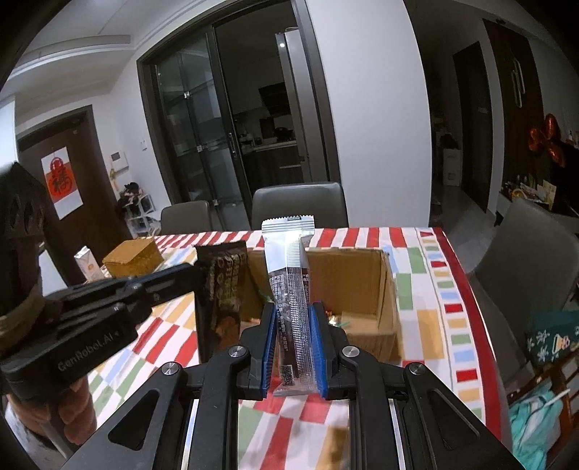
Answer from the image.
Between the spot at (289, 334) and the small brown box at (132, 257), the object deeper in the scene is the small brown box at (132, 257).
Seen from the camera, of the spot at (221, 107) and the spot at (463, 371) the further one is the spot at (221, 107).
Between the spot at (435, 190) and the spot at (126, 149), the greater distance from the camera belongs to the spot at (435, 190).
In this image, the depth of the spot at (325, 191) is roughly 788 mm.
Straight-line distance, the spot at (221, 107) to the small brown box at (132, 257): 1306 mm.
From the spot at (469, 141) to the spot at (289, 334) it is 3475 mm.
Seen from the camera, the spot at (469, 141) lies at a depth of 2065 mm.
